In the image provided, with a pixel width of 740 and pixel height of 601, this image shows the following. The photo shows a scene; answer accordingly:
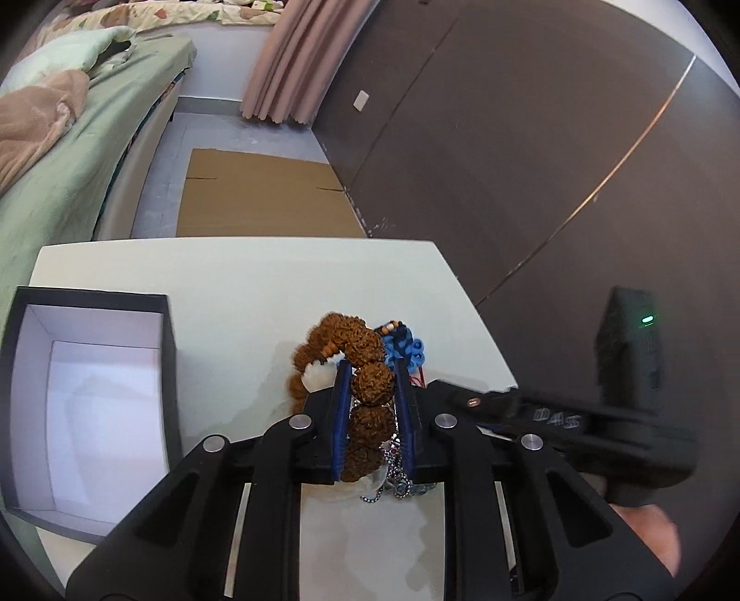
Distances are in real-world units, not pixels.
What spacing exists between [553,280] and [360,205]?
81.9 cm

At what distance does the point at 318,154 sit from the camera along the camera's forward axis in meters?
1.353

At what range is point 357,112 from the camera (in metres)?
1.121

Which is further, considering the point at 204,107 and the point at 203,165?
the point at 204,107

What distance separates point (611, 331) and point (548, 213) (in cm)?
51.6

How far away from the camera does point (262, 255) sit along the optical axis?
0.230m

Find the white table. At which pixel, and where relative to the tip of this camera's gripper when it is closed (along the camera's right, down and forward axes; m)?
[259, 287], offset (-0.086, -0.042, 0.081)

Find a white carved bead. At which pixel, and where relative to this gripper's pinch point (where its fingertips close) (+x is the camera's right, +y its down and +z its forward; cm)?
(317, 375), offset (-2.6, 0.5, 0.7)

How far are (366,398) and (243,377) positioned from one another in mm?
92

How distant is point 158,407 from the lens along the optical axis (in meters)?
0.123

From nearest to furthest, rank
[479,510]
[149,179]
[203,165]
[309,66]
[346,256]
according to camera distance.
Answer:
[479,510] < [346,256] < [149,179] < [203,165] < [309,66]

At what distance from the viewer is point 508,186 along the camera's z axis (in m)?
0.618

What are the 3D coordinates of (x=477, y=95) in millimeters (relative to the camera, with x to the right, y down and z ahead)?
(315, -590, 638)

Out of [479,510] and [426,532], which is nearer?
[479,510]

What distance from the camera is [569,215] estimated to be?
49.9 cm

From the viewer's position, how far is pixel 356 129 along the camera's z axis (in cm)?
113.7

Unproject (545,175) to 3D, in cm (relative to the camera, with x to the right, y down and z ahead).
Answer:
(41.1, -28.6, 53.3)

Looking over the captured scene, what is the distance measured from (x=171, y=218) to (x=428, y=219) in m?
0.820

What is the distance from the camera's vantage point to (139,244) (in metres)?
0.172
